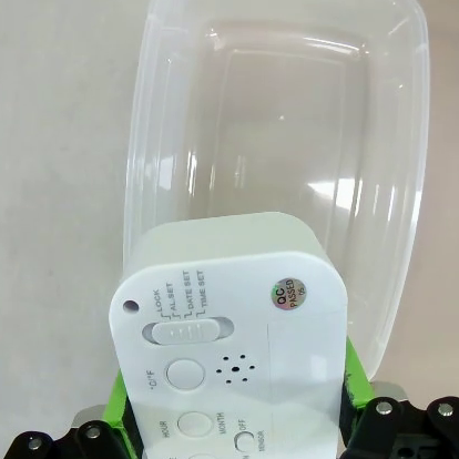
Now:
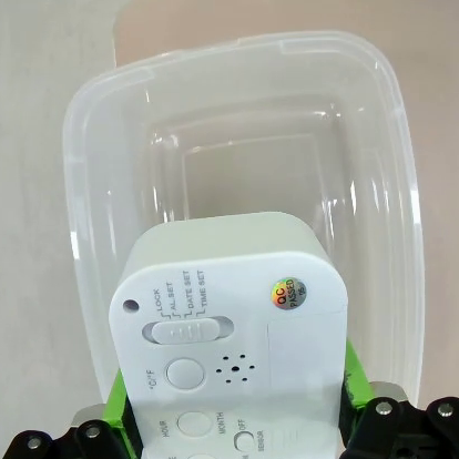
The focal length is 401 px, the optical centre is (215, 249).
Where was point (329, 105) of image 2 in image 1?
[361, 44]
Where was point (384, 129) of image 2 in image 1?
[409, 58]
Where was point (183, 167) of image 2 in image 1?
[227, 63]
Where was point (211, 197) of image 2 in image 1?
[245, 93]
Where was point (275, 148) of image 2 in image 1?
[309, 65]
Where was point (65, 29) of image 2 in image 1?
out of view
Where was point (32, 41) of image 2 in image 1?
out of view
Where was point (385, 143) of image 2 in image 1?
[408, 69]
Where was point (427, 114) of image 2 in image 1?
[437, 72]
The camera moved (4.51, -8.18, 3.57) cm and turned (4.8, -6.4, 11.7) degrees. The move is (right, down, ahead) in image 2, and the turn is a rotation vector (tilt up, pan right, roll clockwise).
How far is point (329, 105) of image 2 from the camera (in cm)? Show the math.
Same point in image 1: (361, 44)
Lens distortion: too large to triangulate
Depth ≈ 29.6 cm
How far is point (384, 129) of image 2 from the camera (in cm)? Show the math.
Same point in image 1: (409, 58)
Lens distortion: too large to triangulate
Depth ≈ 21.5 cm
